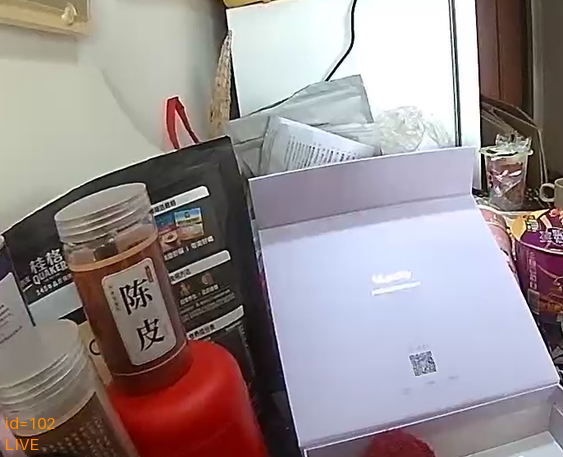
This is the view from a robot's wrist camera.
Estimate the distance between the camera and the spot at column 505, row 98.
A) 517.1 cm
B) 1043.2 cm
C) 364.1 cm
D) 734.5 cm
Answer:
C
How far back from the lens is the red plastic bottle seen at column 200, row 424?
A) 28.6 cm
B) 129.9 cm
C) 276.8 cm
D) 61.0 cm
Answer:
A
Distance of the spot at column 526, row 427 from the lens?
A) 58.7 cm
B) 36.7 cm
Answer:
B
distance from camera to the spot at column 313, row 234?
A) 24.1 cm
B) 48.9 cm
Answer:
B
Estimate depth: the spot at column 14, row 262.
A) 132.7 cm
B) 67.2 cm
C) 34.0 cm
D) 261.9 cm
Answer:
C
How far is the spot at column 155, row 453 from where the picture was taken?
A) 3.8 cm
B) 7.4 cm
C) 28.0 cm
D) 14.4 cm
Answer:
C
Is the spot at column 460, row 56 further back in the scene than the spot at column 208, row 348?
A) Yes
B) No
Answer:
A
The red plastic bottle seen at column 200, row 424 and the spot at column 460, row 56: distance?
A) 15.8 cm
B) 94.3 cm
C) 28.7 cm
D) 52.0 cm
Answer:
B
